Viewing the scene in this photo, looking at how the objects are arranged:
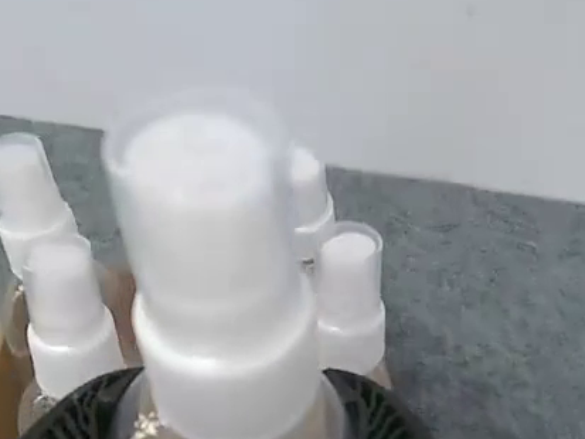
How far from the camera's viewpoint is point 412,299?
355 mm

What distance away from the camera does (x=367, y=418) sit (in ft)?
0.350

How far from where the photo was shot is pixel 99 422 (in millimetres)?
103

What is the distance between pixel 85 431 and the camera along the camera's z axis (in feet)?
0.325

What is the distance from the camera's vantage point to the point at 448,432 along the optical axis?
29.9 cm
